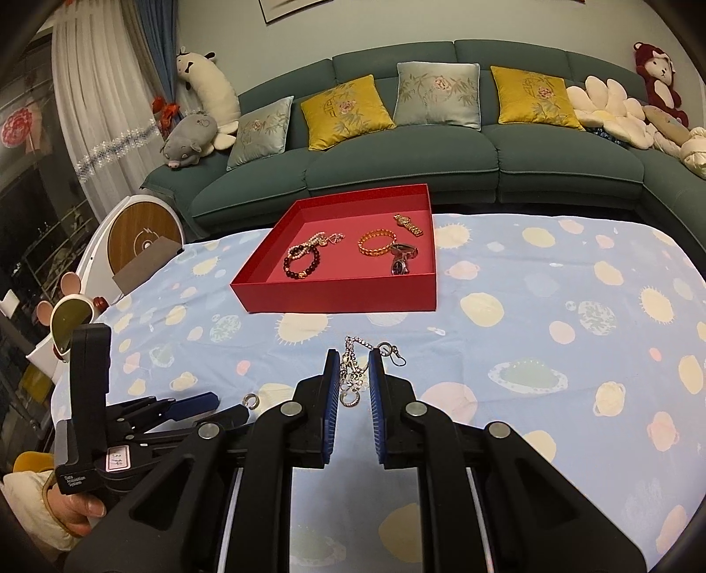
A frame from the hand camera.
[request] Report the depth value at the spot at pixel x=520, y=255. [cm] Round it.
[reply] 30 centimeters
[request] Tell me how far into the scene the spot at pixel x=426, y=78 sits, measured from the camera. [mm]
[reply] 962 millimeters
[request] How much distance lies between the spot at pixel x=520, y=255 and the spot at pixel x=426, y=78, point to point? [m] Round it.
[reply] 1.15 meters
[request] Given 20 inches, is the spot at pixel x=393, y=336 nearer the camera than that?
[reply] yes
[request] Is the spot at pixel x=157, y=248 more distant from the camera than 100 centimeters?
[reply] no
